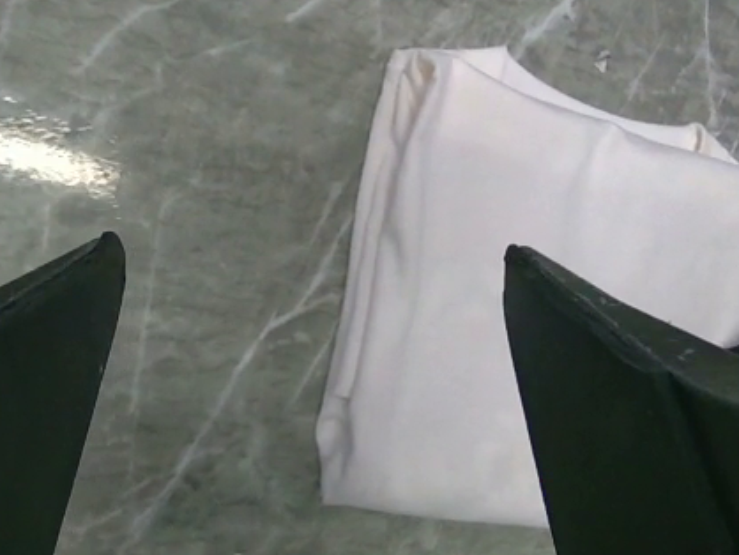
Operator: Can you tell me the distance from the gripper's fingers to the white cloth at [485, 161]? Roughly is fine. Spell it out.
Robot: nine inches
